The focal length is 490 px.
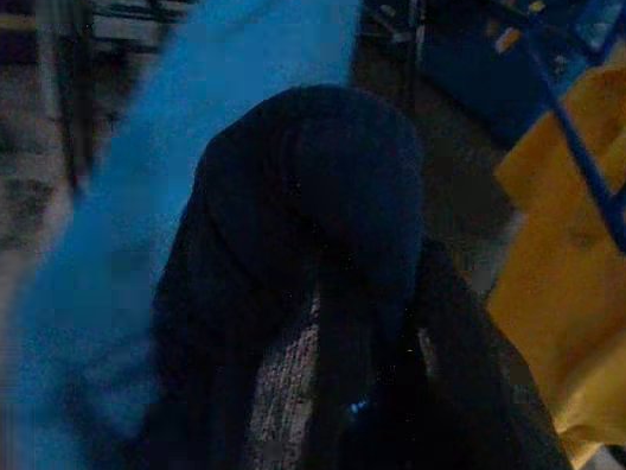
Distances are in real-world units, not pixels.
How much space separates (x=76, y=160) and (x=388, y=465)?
2.395ft

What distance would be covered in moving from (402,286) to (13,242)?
1.070 meters

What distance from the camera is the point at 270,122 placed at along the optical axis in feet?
0.277

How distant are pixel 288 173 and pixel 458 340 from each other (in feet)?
0.123

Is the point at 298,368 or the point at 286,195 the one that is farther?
the point at 286,195

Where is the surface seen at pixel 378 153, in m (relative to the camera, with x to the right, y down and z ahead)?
(0.010, -0.012, 0.072)

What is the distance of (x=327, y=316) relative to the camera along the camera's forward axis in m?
0.063

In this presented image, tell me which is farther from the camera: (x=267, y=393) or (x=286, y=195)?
(x=286, y=195)

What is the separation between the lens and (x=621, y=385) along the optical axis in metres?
0.348

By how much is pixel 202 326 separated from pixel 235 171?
0.131 feet

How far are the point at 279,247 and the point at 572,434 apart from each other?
41.9 cm

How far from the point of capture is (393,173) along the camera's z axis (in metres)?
0.072

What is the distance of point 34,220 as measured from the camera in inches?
39.46

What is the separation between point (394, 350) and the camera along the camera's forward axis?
0.068m

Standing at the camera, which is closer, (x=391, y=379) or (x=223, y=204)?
(x=391, y=379)

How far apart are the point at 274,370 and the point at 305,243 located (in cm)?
2.4

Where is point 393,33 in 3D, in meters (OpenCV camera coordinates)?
(0.149, -0.377, 0.878)

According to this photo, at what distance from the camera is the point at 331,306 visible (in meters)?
0.064

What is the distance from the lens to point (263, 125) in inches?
3.40

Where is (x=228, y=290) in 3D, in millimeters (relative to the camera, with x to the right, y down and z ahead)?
(-18, 11, 101)

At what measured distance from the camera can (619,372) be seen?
13.76 inches
